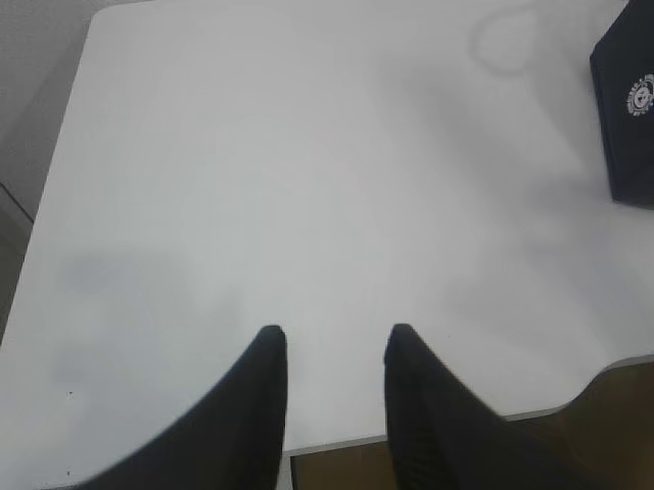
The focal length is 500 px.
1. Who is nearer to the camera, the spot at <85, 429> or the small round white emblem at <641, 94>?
the spot at <85, 429>
